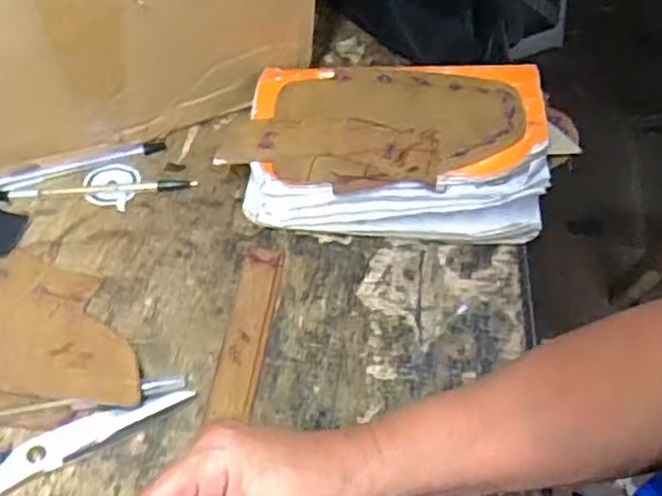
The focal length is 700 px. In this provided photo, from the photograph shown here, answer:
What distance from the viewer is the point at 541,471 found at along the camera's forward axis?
339 millimetres

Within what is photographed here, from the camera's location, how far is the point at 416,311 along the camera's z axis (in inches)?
17.21

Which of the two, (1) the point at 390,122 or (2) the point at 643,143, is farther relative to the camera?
(2) the point at 643,143

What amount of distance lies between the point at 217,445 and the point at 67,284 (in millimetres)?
190

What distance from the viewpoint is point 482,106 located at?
45.8 cm

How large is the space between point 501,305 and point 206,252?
0.629 feet

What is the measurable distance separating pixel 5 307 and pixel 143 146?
0.153m

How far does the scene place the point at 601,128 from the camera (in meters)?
1.730

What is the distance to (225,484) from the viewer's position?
30.0cm

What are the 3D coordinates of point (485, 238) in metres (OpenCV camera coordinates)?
(0.103, -0.007, 0.461)

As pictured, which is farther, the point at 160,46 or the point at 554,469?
the point at 160,46

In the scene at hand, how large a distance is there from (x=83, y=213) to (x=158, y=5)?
0.492 ft

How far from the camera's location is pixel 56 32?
0.416 m

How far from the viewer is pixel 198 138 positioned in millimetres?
535

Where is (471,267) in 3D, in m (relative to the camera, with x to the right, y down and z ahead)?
(0.091, 0.012, 0.454)

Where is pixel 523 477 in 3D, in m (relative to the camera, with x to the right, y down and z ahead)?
(0.092, 0.109, 0.340)

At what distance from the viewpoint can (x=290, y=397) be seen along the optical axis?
395 mm

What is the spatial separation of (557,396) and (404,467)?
0.265 ft

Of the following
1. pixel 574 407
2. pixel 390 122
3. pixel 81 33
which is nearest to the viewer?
pixel 574 407

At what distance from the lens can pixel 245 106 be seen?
54.8cm

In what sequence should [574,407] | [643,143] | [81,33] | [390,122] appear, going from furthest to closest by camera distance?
1. [643,143]
2. [390,122]
3. [81,33]
4. [574,407]

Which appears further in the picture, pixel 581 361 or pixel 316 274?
pixel 316 274

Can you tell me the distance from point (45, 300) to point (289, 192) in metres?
0.163
